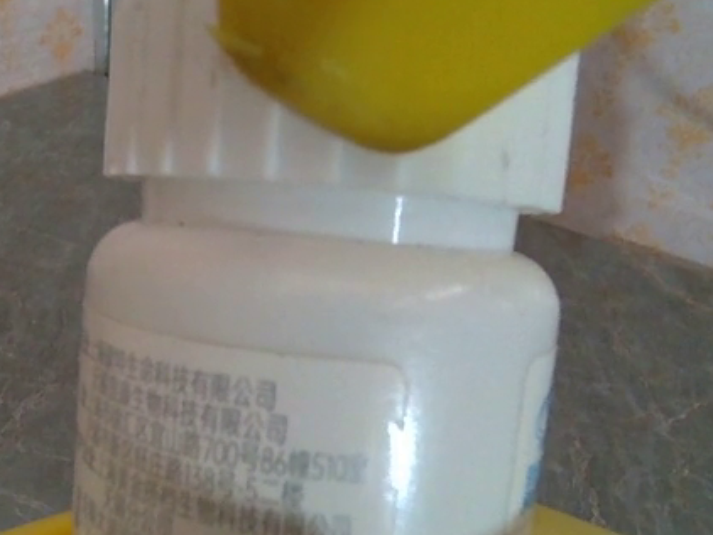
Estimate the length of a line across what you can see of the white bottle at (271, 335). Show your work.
Actual size: about 4.5 cm
Opposite edges: (83, 324), (555, 354)
Apparent size = sqrt((555 - 83)^2 + (354 - 324)^2) = 473 px
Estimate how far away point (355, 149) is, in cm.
5.4
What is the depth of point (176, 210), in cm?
6.1
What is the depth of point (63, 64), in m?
0.67
